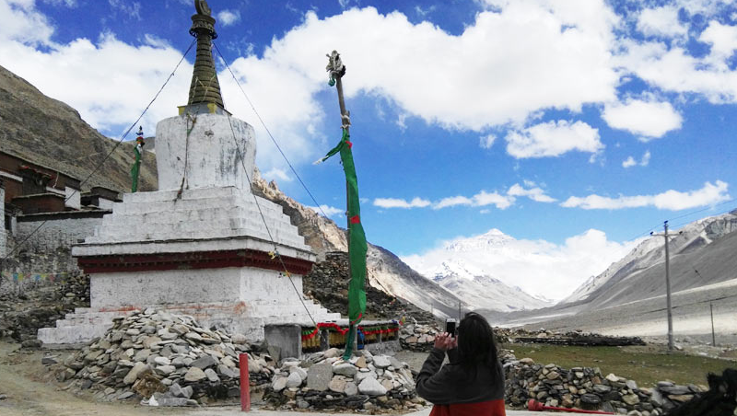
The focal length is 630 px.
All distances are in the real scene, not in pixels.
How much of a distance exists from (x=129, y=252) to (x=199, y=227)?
1765 mm

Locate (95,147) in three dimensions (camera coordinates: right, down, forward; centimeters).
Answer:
(-2804, -620, 6423)

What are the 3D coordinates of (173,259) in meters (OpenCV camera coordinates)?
(-4.55, 1.19, 14.62)

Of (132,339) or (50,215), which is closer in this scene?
(132,339)

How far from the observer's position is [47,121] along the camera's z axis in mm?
61687

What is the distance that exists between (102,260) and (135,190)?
10.4 ft

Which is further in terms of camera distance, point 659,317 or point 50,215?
point 659,317

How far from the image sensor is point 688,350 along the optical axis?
2444 centimetres

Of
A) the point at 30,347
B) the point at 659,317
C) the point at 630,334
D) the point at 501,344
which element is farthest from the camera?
the point at 659,317

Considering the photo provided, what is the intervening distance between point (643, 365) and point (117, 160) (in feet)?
189

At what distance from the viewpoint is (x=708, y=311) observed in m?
45.2

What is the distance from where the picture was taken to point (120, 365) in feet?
36.1

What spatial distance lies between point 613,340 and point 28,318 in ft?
69.0

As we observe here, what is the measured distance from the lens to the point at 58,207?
2710cm

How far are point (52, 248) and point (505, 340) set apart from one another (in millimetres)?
18377

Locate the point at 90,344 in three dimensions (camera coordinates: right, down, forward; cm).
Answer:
(-549, 271, 1240)

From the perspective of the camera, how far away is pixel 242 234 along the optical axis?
14.3 meters

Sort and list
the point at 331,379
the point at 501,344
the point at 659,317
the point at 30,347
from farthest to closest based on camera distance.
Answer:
1. the point at 659,317
2. the point at 501,344
3. the point at 30,347
4. the point at 331,379

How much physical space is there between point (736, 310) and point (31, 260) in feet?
143

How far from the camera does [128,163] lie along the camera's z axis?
216ft

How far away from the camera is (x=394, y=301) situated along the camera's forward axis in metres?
25.9

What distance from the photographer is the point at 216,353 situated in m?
11.6

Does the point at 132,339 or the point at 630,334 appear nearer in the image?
the point at 132,339
